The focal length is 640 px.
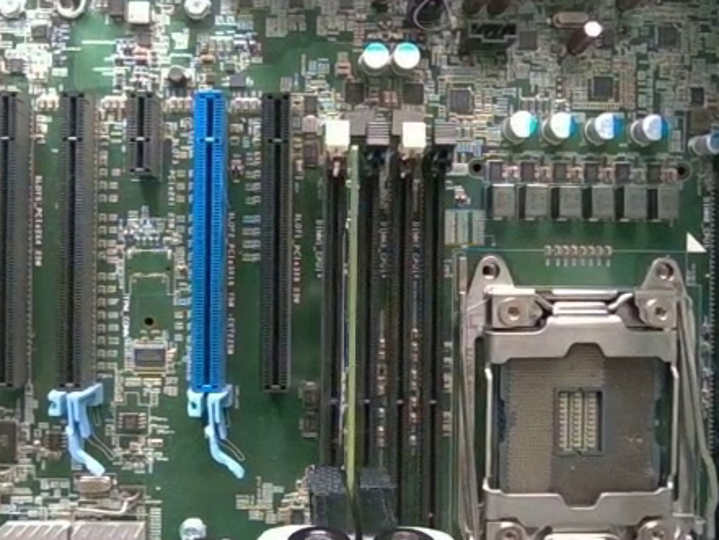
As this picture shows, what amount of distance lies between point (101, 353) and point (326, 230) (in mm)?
80

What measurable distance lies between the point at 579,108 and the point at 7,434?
20.7 cm

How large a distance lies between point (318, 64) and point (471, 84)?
0.05 meters

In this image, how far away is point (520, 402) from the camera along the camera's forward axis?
0.20 meters

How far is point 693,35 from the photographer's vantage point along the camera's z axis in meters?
0.21

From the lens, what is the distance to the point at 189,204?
0.20 m

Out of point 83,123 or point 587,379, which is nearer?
point 83,123

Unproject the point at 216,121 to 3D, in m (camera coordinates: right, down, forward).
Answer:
(-0.043, -0.044, 0.187)

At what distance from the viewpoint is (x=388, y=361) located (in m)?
0.20

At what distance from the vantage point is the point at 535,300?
20.3cm

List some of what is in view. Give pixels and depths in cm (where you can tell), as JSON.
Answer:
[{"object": "ram", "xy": [354, 323]}, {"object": "empty CPU socket", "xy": [577, 411], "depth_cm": 20.7}]

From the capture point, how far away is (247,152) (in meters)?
0.20

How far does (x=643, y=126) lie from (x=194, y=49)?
14.1cm

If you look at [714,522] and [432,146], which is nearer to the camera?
[432,146]

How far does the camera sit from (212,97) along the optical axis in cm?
18.7

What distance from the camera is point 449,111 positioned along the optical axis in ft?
0.67

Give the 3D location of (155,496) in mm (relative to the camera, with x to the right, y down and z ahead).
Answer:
(-64, 71, 199)
